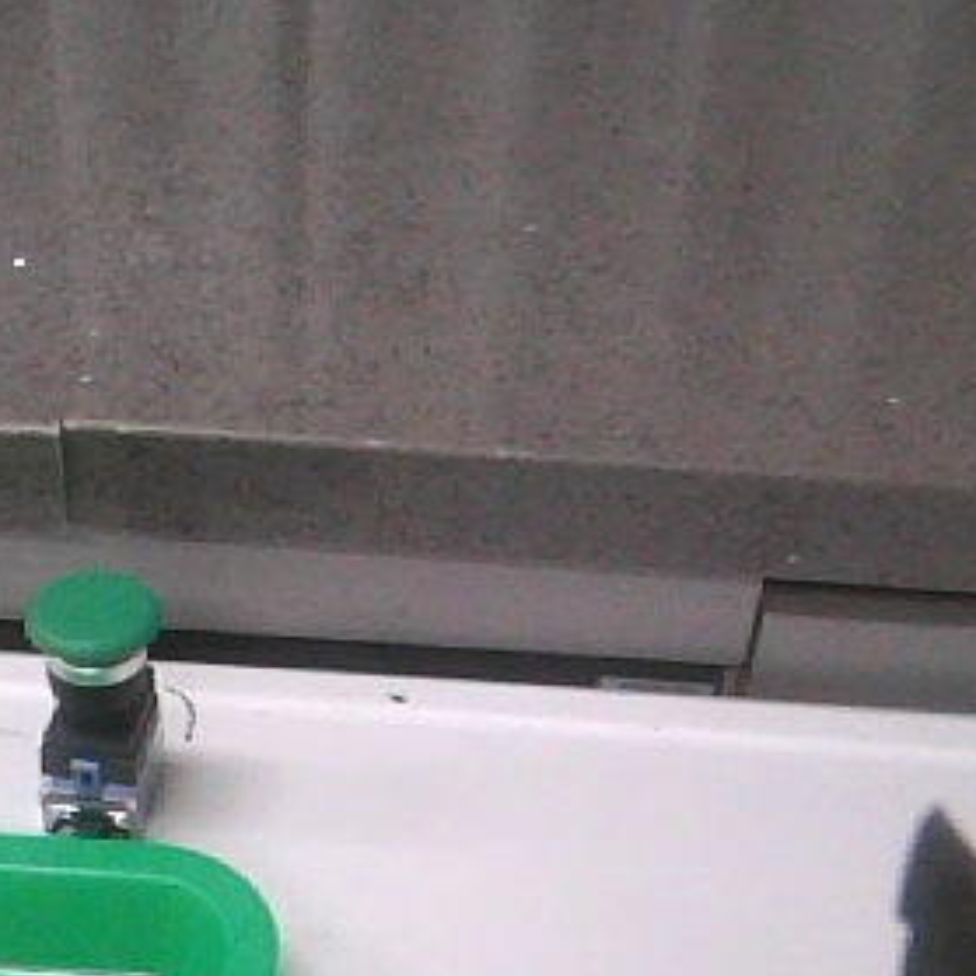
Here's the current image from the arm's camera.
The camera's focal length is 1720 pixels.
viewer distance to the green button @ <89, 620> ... 0.483 m
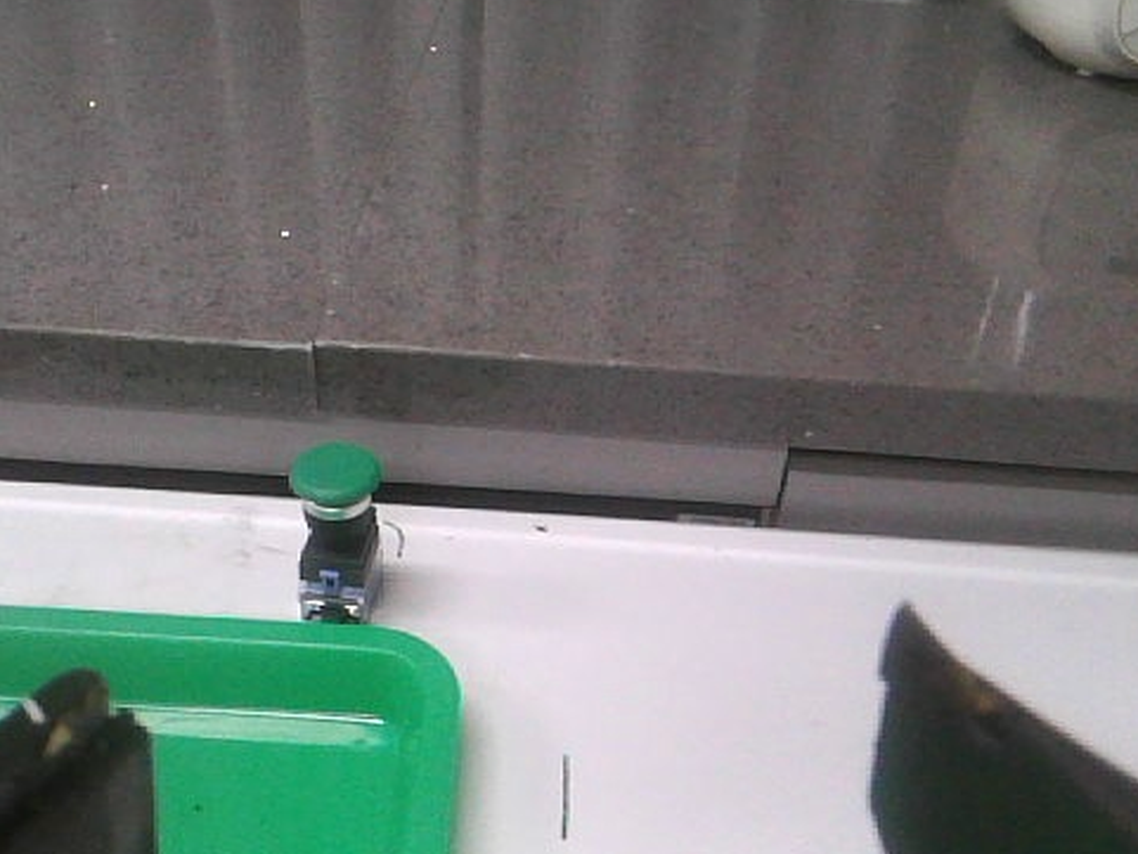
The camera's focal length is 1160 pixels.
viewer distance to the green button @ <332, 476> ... 0.481 m
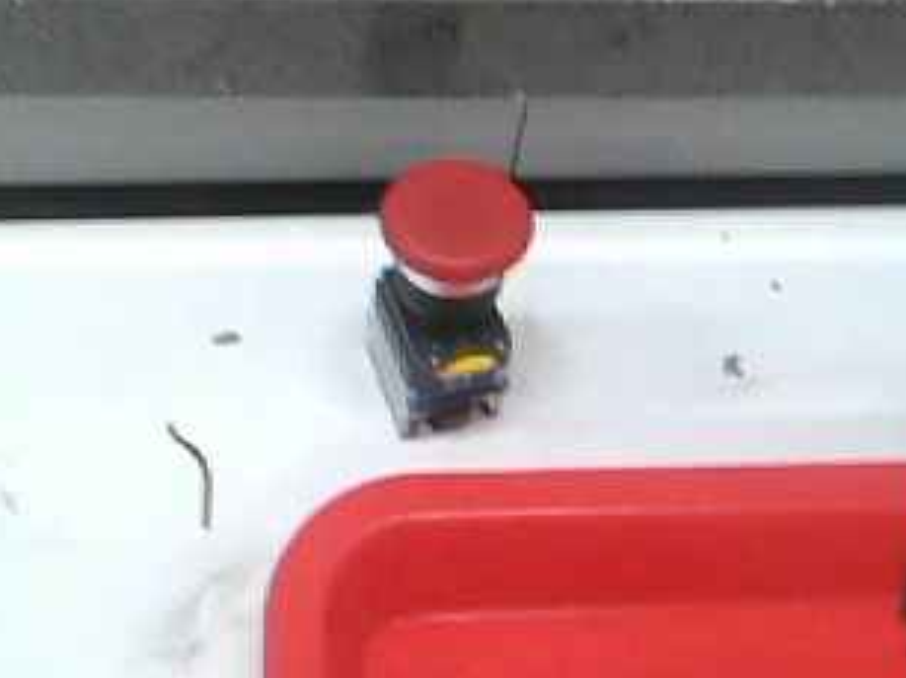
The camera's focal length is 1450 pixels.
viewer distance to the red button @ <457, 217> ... 0.357 m
